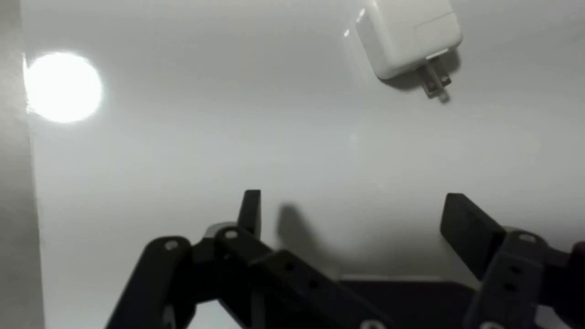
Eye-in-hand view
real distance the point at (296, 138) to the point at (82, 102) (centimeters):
11.8
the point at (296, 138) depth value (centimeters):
19.6
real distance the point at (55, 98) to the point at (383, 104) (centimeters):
18.3
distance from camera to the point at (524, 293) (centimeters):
8.3
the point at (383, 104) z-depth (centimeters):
20.3
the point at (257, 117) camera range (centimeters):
19.3
